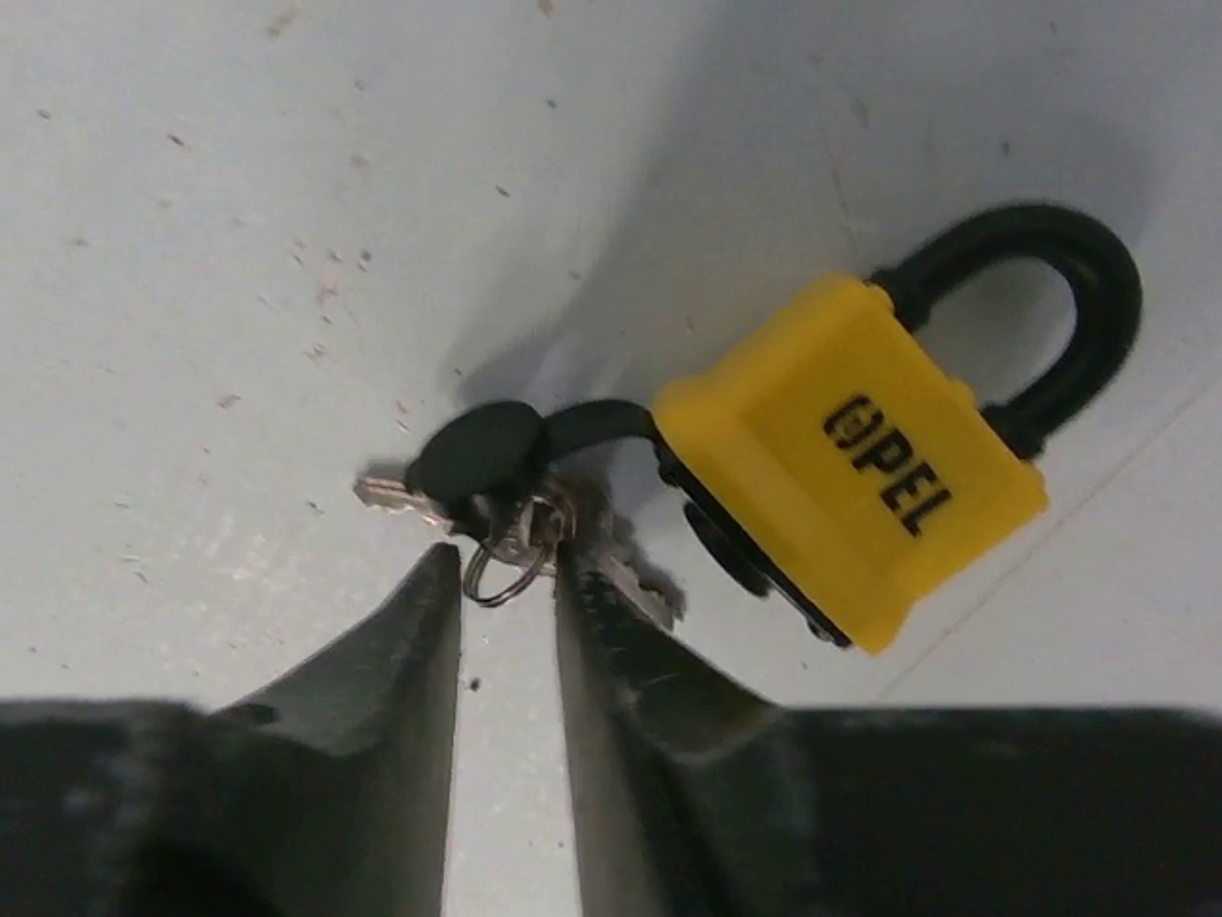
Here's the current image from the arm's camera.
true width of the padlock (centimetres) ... 4
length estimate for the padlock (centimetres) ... 7
